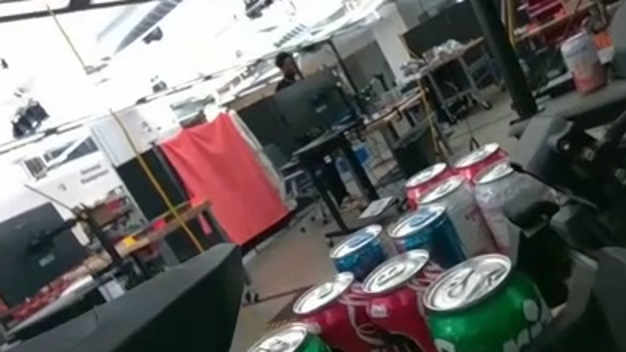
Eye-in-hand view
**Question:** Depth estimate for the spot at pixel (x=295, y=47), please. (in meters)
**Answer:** 5.37

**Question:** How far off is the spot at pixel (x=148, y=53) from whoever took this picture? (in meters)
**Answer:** 5.16

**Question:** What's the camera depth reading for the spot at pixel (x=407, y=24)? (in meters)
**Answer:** 5.41

